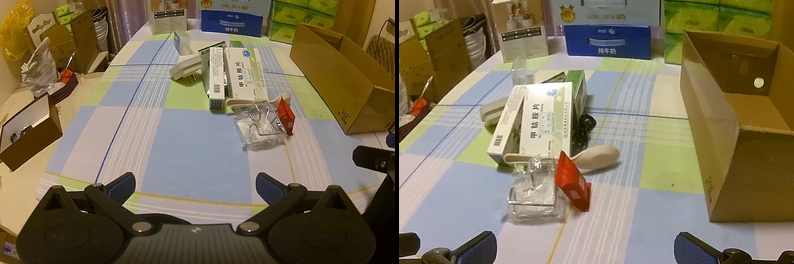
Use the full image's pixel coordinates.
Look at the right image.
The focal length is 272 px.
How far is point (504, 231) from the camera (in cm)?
30.1
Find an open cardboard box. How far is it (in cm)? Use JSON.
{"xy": [767, 142], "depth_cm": 19.9}
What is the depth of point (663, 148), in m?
0.389
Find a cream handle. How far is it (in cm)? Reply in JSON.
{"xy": [597, 155], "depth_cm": 34.6}
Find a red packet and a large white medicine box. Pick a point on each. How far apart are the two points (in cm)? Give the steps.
Red packet: at (573, 181), depth ≈ 29.2 cm
Large white medicine box: at (546, 119), depth ≈ 36.8 cm
Difference in the image plane ≈ 9.1 cm
Depth difference = 36.8 − 29.2 = 7.6 cm
Distance = √(difference in the image plane² + depth difference²) = √(9.1² + 7.6²) = 11.9 cm
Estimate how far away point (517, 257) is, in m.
0.273
